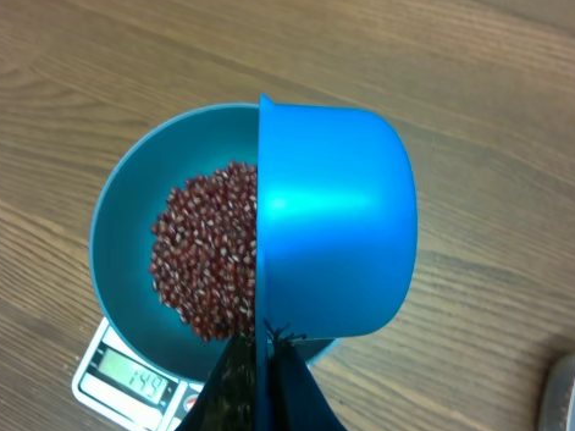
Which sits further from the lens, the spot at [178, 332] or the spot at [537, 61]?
the spot at [537, 61]
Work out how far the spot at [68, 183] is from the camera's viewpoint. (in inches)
around 13.5 inches
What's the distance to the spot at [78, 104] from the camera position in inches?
around 14.4 inches
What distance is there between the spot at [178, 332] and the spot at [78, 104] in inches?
around 9.7 inches
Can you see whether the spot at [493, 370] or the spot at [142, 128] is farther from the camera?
the spot at [142, 128]
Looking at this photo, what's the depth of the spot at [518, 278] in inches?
around 13.1 inches
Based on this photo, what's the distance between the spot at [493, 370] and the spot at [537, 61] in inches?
around 11.5 inches
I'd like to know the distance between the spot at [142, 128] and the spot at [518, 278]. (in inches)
around 13.8 inches
